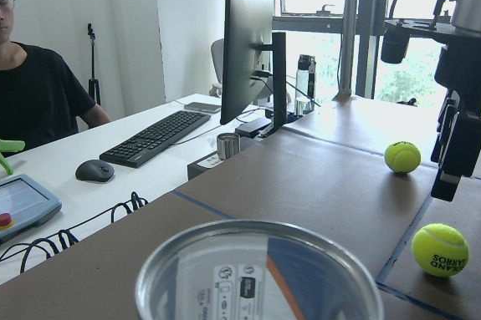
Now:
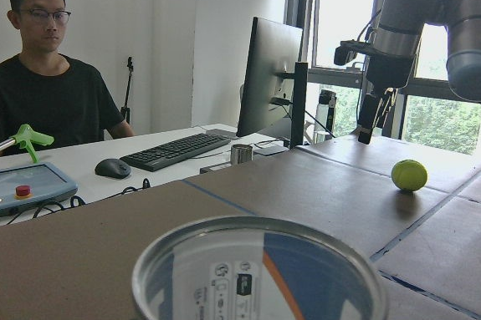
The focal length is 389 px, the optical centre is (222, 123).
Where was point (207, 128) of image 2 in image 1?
[184, 102]
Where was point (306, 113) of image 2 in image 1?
[287, 84]
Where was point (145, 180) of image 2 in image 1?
[133, 193]
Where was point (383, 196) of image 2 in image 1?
[379, 184]
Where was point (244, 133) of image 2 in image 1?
[228, 117]
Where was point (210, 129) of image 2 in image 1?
[188, 102]
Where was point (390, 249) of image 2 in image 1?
[397, 257]
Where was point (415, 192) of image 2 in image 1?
[410, 174]
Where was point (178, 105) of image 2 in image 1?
[149, 72]
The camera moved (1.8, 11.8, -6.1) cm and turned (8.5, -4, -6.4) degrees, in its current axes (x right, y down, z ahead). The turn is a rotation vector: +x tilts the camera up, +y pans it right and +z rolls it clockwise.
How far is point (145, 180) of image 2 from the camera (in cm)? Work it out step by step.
In image 1: (133, 193)
Lens distortion: small
With the camera's turn undone = (133, 193) rotated by (-8.5, 4, 6.4) degrees = (148, 244)
Disparity in y = 244 - 180 = 64 px
Pixels from centre = 244 - 123 = 121 px
Depth = (focal length · move down - pixels from centre · move ahead) / disparity = (389 · 11.8 - 121 · (-6.1)) / 64 = (4590.2 - (-738.1)) / 64 = 5328.3 / 64 = 83.3 cm
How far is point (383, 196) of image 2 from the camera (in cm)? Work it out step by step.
In image 1: (379, 184)
Lens distortion: small
With the camera's turn undone = (379, 184) rotated by (-8.5, 4, 6.4) degrees = (407, 268)
Disparity in y = 268 - 196 = 72 px
Pixels from centre = 268 - 123 = 145 px
Depth = (focal length · move down - pixels from centre · move ahead) / disparity = (389 · 11.8 - 145 · (-6.1)) / 72 = (4590.2 - (-884.5)) / 72 = 5474.7 / 72 = 76.0 cm
